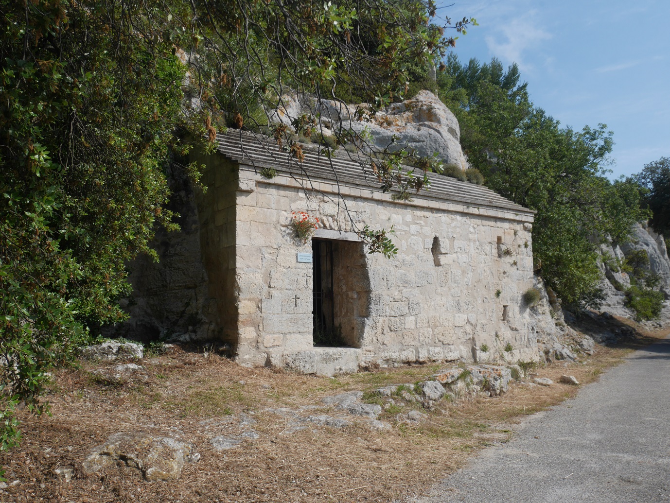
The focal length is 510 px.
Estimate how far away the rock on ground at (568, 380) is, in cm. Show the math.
Edges: (559, 379), (579, 382)
Physical span: about 35.5 cm
Span in pixels = sqrt((579 - 559)^2 + (382 - 379)^2) = 20 px
Distance from the camera = focal length * physical span / span in pixels = 510 * 35.5 / 20 = 905.2 cm
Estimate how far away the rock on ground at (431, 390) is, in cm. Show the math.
Edges: (420, 390), (445, 390)
Physical span: about 30.6 cm
Span in pixels = 445 - 420 = 25 px
Distance from the camera = focal length * physical span / span in pixels = 510 * 30.6 / 25 = 624.2 cm
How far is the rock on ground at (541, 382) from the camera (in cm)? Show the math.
Edges: (533, 379), (553, 383)
Physical span: about 34.4 cm
Span in pixels = sqrt((553 - 533)^2 + (383 - 379)^2) = 20 px
Distance from the camera = focal length * physical span / span in pixels = 510 * 34.4 / 20 = 877.2 cm
